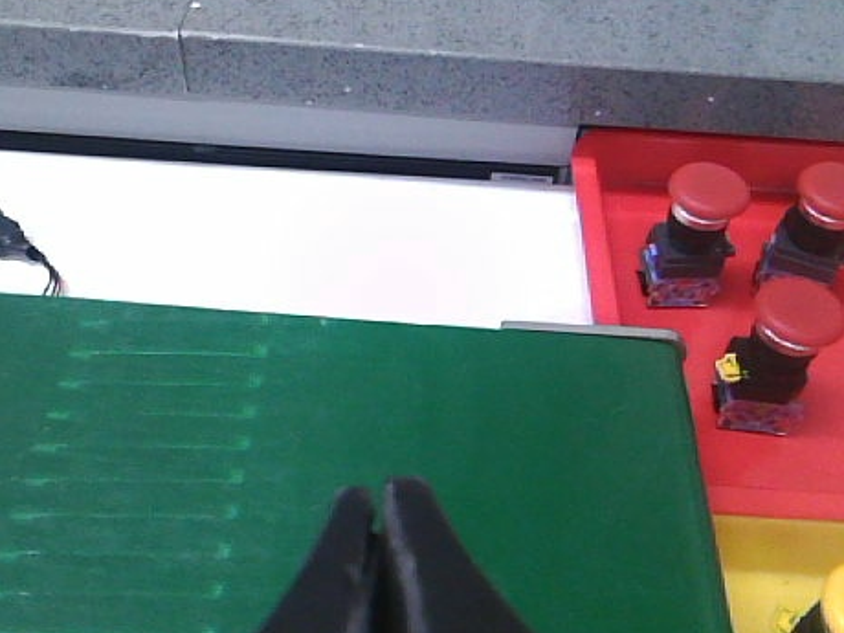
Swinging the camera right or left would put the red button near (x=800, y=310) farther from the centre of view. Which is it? Left
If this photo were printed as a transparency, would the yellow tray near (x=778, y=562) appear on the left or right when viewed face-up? Right
